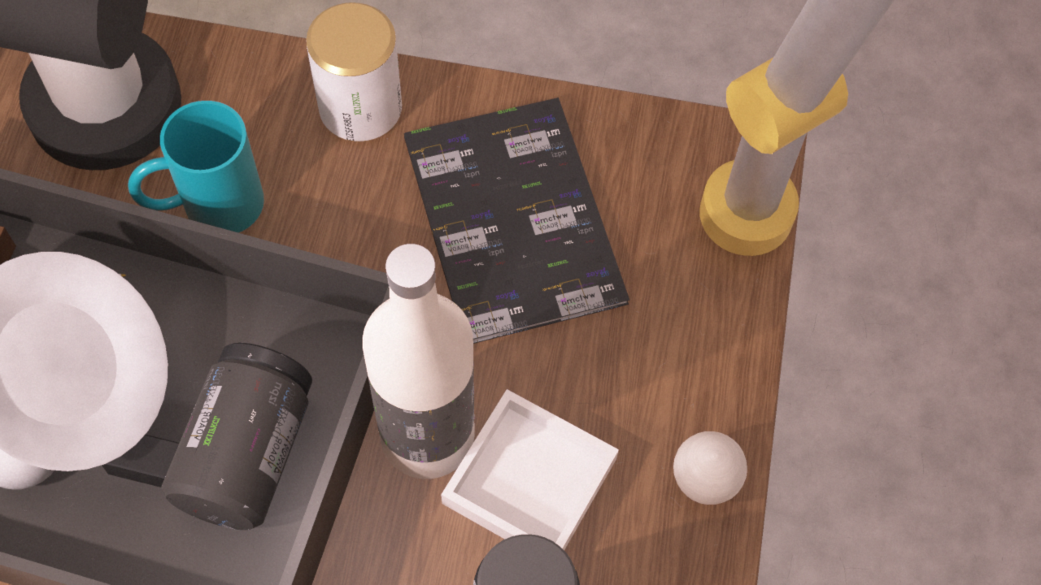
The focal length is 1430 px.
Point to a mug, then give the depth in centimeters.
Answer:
(206,148), 121.4 centimeters

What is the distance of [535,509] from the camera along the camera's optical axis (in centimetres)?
112.3

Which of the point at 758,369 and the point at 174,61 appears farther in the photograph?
the point at 174,61

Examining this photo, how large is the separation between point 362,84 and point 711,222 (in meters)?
0.31

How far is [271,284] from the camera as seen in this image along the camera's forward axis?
3.916ft

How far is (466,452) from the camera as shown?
1129mm

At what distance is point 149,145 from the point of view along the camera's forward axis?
1244mm

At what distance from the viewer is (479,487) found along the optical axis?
1.13 meters

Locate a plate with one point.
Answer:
(75, 362)

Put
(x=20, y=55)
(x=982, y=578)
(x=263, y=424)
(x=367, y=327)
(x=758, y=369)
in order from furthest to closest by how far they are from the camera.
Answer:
(x=982, y=578), (x=20, y=55), (x=758, y=369), (x=263, y=424), (x=367, y=327)

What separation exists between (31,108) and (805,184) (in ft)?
3.87

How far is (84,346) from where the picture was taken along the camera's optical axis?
42.93 inches

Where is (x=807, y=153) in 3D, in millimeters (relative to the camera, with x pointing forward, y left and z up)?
(2090, -420, 203)

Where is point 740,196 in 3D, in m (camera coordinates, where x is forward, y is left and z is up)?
(1.177, -0.181, 0.079)

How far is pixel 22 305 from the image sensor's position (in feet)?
3.50

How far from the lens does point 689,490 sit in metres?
1.10

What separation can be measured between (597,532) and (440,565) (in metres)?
0.12

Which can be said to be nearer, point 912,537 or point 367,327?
point 367,327

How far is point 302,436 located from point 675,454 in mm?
299
